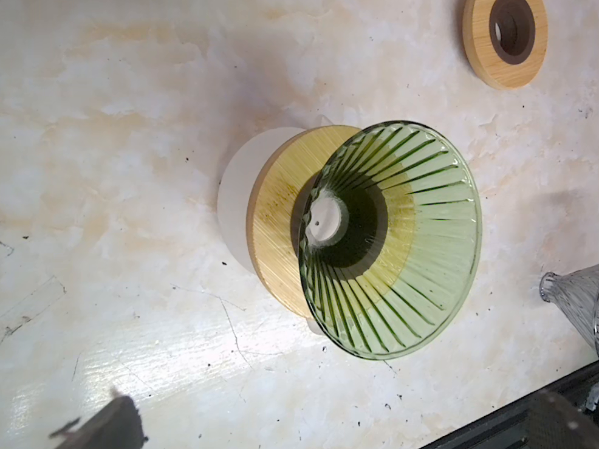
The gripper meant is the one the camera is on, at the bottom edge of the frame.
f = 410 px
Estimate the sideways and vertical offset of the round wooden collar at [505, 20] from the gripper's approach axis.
16.7 cm right, 5.1 cm up
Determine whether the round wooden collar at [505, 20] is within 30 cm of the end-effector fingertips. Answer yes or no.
No
